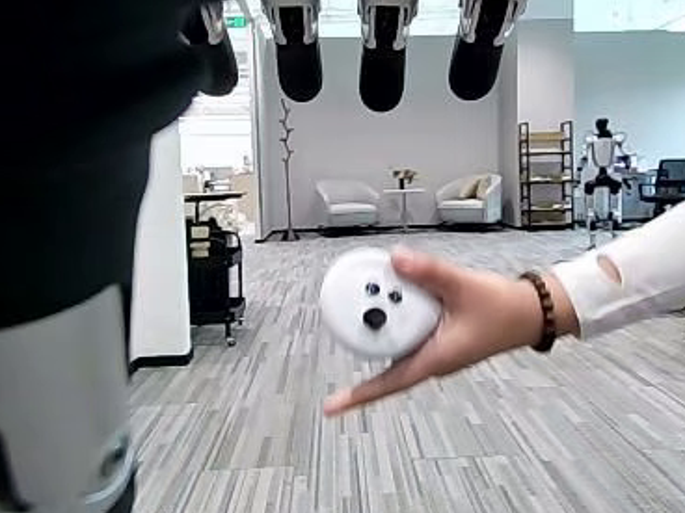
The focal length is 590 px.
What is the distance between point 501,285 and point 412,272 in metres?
0.061

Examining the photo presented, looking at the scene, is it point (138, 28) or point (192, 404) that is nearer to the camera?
point (138, 28)

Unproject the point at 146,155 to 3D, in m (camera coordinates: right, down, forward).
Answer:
(-0.024, -0.013, 0.072)

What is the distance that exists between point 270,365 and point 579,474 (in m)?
1.184

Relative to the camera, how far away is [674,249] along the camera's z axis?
1.216ft

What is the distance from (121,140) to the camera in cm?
6.3

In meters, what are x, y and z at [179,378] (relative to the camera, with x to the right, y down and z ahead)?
(-0.592, 0.441, 2.155)

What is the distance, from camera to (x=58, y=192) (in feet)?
0.201

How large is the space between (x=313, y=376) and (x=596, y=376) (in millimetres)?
941

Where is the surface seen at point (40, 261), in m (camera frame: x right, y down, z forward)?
(-0.033, 0.000, 0.064)

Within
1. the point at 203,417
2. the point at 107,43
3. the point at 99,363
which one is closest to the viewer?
the point at 107,43

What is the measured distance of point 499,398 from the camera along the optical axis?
179.0 centimetres

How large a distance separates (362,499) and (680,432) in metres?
0.858

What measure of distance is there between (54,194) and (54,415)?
3.1 cm

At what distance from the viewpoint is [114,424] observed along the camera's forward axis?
86 mm

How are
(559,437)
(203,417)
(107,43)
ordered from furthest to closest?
(203,417)
(559,437)
(107,43)

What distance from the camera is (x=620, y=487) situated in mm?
1302

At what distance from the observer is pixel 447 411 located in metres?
1.724

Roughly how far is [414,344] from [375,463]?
116.6 cm

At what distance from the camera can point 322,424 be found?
1.701 meters

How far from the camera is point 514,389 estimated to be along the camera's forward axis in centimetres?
184.8

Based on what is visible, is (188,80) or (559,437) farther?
(559,437)

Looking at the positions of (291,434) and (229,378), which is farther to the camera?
(229,378)
